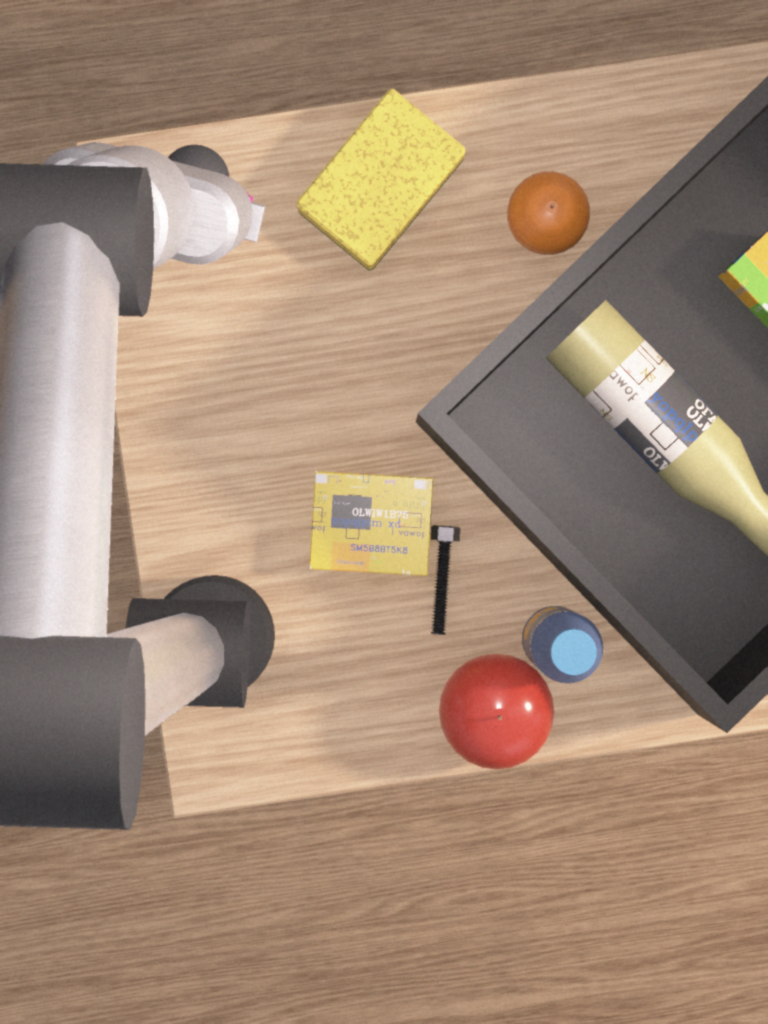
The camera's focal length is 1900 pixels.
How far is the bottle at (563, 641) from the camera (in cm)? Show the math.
Actual size: about 4.8 cm
Endpoints: (538, 668), (587, 618)
Apparent size = sqrt((587 - 538)^2 + (668 - 618)^2) = 70 px
Distance from the camera = focal length * actual size / apparent size = 1900 * 4.8 / 70 = 130.3 cm
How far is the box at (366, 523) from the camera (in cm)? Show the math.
Actual size: about 8.6 cm
Endpoints: (312, 520), (430, 527)
Apparent size = sqrt((430 - 312)^2 + (527 - 520)^2) = 118 px
Distance from the camera = focal length * actual size / apparent size = 1900 * 8.6 / 118 = 138.5 cm
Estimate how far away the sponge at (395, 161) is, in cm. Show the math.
Actual size: about 11.2 cm
Endpoints: (331, 239), (430, 119)
Apparent size = sqrt((430 - 331)^2 + (239 - 119)^2) = 156 px
Distance from the camera = focal length * actual size / apparent size = 1900 * 11.2 / 156 = 136.4 cm
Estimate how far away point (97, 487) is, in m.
0.737
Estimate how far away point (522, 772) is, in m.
2.083
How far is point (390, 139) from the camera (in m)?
1.367
